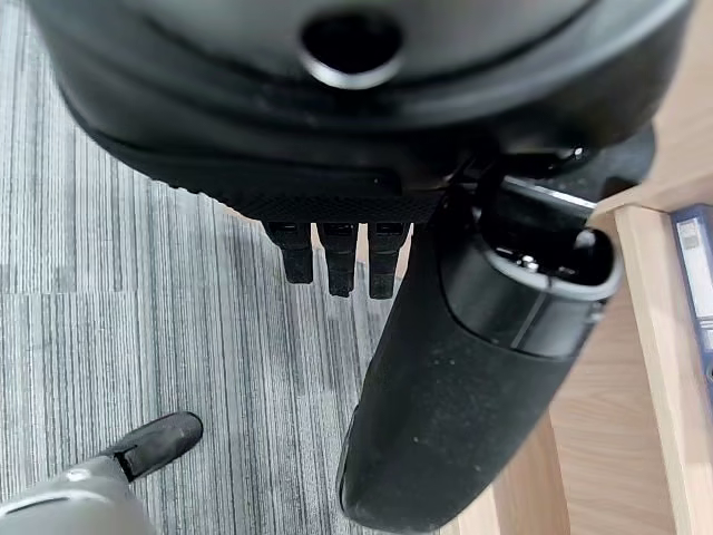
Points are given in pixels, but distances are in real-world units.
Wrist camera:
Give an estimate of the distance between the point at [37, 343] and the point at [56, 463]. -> About 16.6cm
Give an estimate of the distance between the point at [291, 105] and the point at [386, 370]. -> About 5.1cm
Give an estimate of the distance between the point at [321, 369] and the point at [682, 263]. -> About 57.1cm
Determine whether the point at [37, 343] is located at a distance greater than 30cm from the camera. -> Yes
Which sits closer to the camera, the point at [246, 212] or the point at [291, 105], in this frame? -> The point at [291, 105]
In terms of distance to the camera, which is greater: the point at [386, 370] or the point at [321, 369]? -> The point at [321, 369]
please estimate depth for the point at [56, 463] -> About 46.0cm
